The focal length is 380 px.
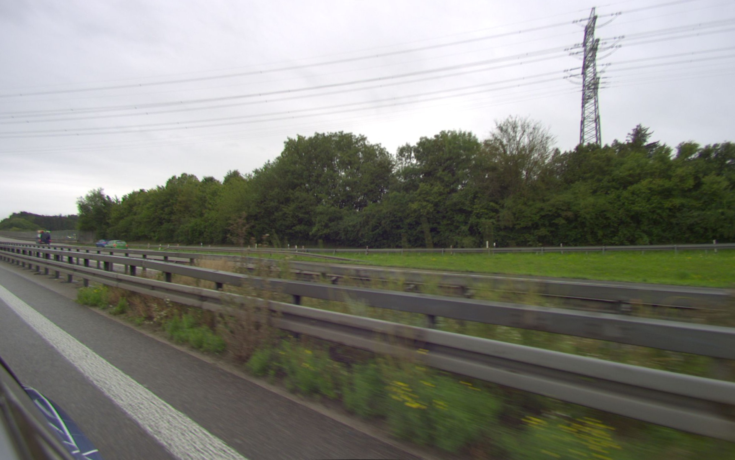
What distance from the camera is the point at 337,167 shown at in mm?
57731

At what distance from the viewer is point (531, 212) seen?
39.0 m

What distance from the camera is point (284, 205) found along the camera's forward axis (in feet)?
194

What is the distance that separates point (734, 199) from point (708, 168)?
3933mm

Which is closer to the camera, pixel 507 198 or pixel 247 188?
pixel 507 198

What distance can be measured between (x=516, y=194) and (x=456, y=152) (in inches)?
315

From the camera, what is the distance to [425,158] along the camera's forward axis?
163ft

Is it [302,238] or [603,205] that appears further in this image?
[302,238]

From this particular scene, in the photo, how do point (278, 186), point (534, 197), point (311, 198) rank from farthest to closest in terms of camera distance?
1. point (278, 186)
2. point (311, 198)
3. point (534, 197)

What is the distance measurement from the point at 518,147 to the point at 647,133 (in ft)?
150

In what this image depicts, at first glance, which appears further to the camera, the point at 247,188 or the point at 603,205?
the point at 247,188

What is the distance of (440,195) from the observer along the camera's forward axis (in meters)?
45.5

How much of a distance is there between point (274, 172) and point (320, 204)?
9354 millimetres

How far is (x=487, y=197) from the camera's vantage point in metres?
42.8

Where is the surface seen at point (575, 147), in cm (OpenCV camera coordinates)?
(2373, -882, 4241)

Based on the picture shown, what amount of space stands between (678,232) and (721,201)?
451 cm

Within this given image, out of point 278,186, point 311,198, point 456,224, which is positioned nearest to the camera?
point 456,224

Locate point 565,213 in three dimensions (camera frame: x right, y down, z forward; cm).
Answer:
(1927, -139, 3615)

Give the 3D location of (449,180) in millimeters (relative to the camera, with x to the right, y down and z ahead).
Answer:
(10472, -5527, 45267)

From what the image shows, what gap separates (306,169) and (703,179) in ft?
158

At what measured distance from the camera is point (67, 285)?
12.2 m

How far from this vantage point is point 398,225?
4719 centimetres

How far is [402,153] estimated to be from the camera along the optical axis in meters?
53.0
